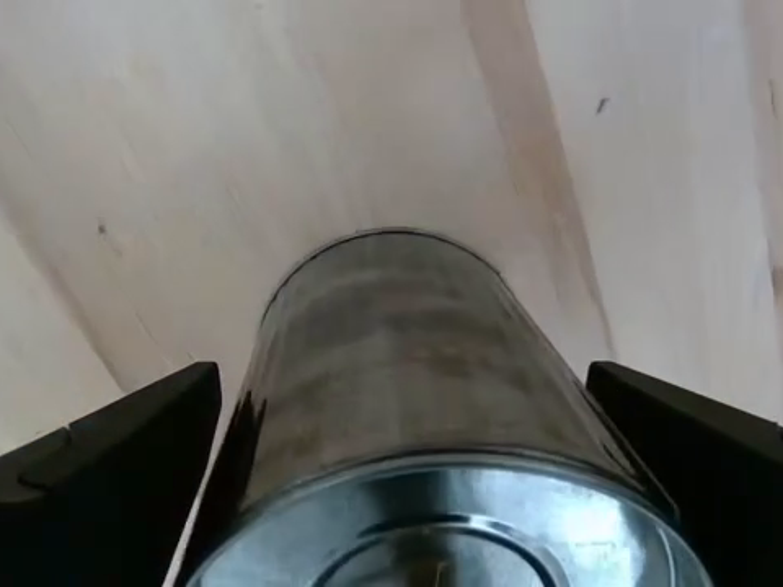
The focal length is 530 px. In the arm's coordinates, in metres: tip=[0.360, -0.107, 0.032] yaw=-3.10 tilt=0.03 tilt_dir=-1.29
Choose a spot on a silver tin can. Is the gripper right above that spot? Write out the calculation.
Silver tin can: at (444, 475)
Going straight down, the gripper lands at: (408, 390)
Error right in the picture ≈ 0.001 m
Error up in the picture ≈ 0.011 m (as if seen from straight overhead; perspective puts the point's pixel below the landing spot)
Picture right, in the arm's axes = (cos(yaw), sin(yaw)) = (cos(-3.10), sin(-3.10)) = (-0.999, -0.042)
Picture up, in the arm's axes = (-sin(yaw), cos(yaw)) = (0.042, -0.999)
Move = error right · picture right + error up · picture up = 0.001 · (-0.999, -0.042) + 0.011 · (0.042, -0.999) = (-0.001, -0.011) m
New position = tip + move = (0.360, -0.107) + (-0.001, -0.011) = (0.359, -0.118) m
Length of the move = √((-0.001)² + (-0.011)²) = 0.011 m
Lined up (within 0.02 m)? 0.011 < 0.02, so yes
